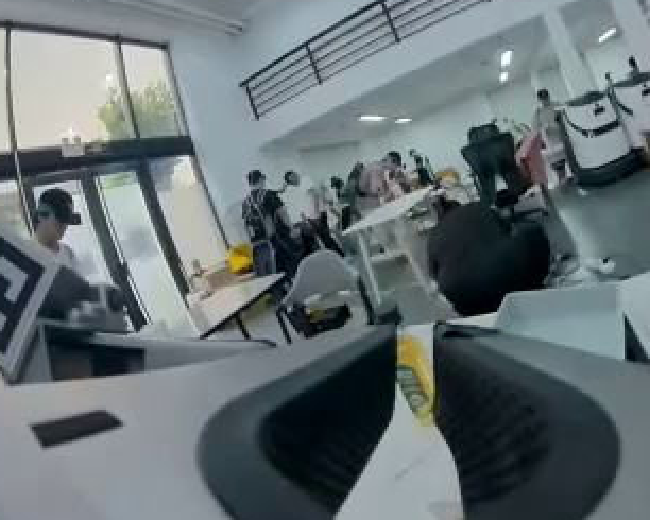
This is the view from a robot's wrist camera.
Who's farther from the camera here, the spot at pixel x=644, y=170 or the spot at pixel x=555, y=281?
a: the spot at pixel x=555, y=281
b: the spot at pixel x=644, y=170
b
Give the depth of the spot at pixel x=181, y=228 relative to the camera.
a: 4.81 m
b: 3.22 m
a
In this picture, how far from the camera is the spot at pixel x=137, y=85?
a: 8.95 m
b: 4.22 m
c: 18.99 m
b
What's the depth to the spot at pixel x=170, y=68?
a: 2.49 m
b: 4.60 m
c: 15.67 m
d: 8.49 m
b
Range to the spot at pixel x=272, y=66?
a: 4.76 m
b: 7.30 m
a
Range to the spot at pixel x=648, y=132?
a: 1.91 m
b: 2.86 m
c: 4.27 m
a
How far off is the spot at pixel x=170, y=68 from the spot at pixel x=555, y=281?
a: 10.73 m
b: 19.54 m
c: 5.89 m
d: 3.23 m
c
